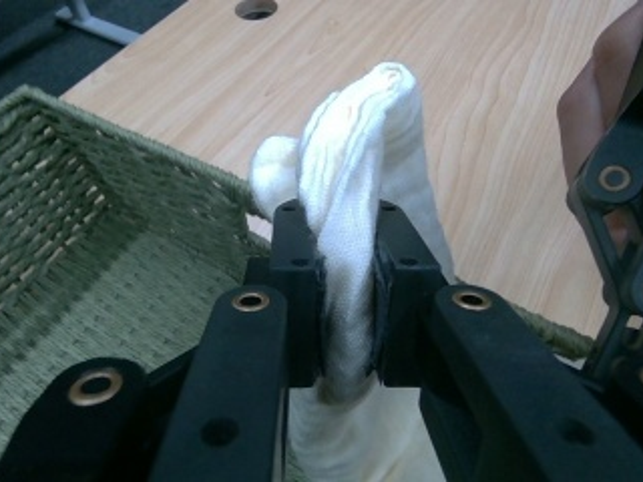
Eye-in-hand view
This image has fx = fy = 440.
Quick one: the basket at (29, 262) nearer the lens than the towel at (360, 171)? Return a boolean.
false
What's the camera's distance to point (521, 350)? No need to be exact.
6 cm
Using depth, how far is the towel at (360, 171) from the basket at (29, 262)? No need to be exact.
28 cm
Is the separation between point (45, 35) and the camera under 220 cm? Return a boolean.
true
